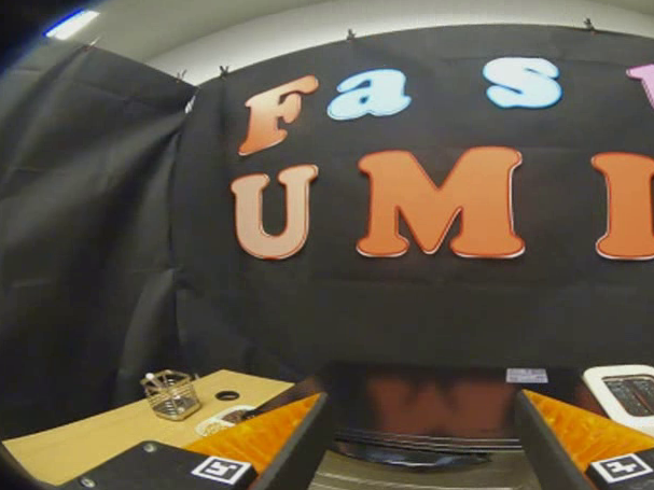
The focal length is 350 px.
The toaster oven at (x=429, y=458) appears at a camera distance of 24.4 centimeters.
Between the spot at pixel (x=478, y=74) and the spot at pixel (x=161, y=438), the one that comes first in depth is the spot at pixel (x=161, y=438).
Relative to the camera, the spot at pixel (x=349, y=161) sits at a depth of 84.2 centimeters.
